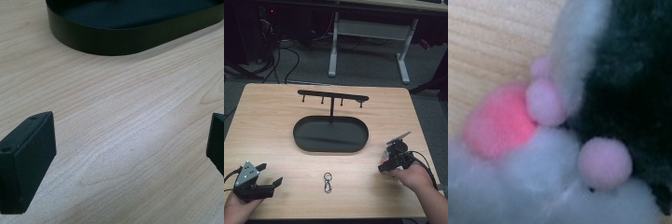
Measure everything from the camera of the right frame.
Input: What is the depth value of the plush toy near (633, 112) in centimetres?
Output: 6.9 cm
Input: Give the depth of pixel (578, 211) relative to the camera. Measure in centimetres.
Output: 7.6 cm
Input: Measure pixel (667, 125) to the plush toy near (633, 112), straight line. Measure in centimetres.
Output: 0.6 cm
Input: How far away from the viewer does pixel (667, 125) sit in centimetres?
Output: 6.9 cm
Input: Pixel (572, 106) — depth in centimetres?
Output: 7.4 cm
